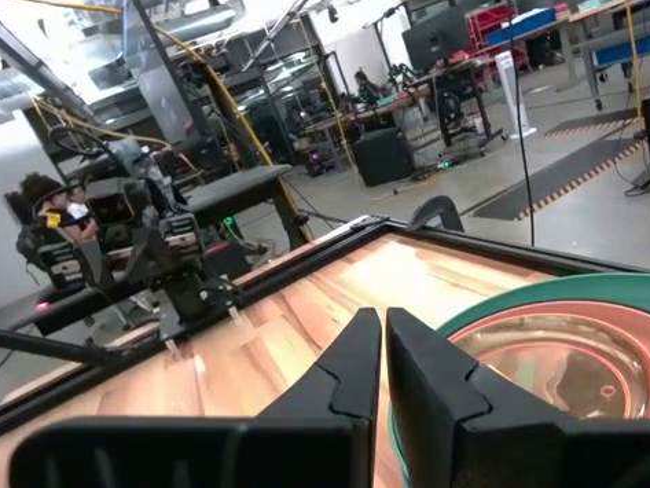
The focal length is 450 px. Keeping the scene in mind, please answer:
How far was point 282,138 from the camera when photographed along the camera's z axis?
204.43 inches

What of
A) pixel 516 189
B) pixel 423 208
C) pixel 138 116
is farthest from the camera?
pixel 138 116

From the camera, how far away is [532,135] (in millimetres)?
4161

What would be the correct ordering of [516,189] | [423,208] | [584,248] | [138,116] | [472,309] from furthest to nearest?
[138,116] → [516,189] → [584,248] → [423,208] → [472,309]

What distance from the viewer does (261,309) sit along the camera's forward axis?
2.319 feet

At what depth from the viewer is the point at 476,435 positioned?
0.05 meters

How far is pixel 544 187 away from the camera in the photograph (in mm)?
2853

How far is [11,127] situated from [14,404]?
17.358 feet

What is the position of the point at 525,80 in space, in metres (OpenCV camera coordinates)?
(2.352, -1.913, 5.083)

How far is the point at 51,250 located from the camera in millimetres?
536

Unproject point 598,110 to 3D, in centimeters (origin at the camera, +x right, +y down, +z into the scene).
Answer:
(256.8, -125.0, 403.0)

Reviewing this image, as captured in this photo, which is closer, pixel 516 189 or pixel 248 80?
pixel 516 189

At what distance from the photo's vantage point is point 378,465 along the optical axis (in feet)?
1.08

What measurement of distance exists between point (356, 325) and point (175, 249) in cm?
52.7

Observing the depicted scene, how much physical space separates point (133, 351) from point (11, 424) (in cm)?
18.4

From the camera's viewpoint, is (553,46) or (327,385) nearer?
(327,385)

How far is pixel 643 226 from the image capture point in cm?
200.2

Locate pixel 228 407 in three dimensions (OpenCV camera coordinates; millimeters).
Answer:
(-104, 179, 489)

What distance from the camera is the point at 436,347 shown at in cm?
8.1

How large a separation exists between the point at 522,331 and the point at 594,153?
3.35 m

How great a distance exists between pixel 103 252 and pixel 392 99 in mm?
4147

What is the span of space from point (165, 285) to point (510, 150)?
384.6 centimetres
